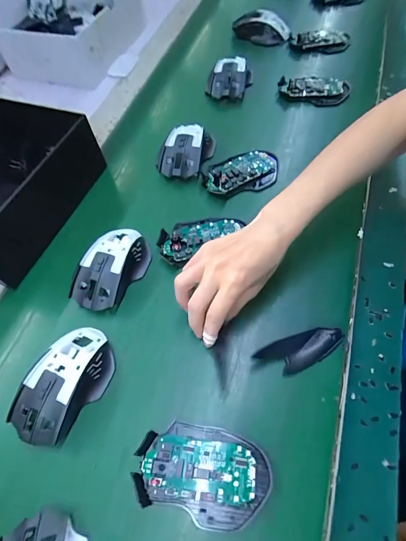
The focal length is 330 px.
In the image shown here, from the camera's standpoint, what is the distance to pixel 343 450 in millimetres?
295

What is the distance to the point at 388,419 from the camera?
0.302 metres

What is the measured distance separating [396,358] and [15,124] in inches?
22.53

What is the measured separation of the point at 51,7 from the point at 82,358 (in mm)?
717

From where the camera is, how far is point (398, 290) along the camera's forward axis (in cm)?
37.1

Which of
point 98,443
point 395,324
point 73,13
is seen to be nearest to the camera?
point 98,443

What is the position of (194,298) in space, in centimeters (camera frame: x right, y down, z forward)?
(-0.8, 2.7, 31.7)

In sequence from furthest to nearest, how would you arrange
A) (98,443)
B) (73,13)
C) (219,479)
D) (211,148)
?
(73,13)
(211,148)
(98,443)
(219,479)

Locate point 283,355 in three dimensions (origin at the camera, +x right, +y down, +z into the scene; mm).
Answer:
(81, 86, 330)

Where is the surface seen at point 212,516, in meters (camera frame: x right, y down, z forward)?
(0.008, 0.207, 0.275)

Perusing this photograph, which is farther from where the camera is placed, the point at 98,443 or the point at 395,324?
the point at 395,324

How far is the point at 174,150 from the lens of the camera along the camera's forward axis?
1.503ft

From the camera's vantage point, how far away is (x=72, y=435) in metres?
0.311

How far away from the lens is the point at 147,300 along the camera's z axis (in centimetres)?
38.6

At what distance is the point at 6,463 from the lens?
388mm

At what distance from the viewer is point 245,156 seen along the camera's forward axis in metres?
0.469

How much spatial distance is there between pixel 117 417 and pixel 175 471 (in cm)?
7.9

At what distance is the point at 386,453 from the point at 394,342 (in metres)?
0.107

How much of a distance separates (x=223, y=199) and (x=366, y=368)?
0.873 feet

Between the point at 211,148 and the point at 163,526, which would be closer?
the point at 163,526

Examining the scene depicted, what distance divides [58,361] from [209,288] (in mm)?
165

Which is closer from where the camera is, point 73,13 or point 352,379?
point 352,379

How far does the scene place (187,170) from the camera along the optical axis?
17.87 inches
